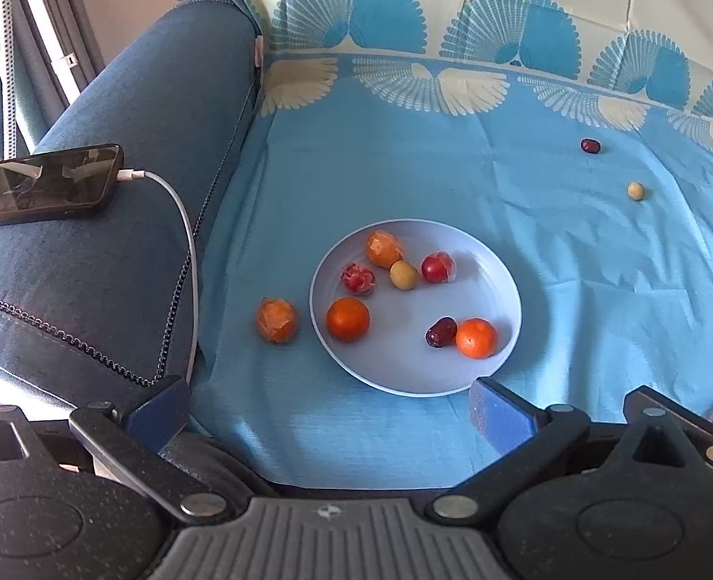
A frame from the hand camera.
1. In terms of distance to the camera, which is greater: the pale blue plate @ column 483, row 266 or the phone @ column 41, row 185?
That's the pale blue plate.
2. In terms of distance to the camera, which is greater: the wrapped red fruit @ column 357, row 279 or the loose dark red date @ column 590, row 146?
That's the loose dark red date.
3. In terms of distance to the camera, which is greater: the yellowish round fruit @ column 404, row 274 or pixel column 608, row 232?
That's pixel column 608, row 232.
4. In terms of distance to the camera, which is greater: pixel column 654, row 370 or the small yellowish ball fruit @ column 634, row 191?
That's the small yellowish ball fruit @ column 634, row 191.
5. In terms of distance to the camera, which is greater: the blue patterned cloth @ column 402, row 168 or pixel column 315, row 227?
That's the blue patterned cloth @ column 402, row 168.
6. In terms of distance to the camera, which is greater: the wrapped orange fruit @ column 383, row 247 or the blue armrest @ column 126, row 260?
That's the wrapped orange fruit.
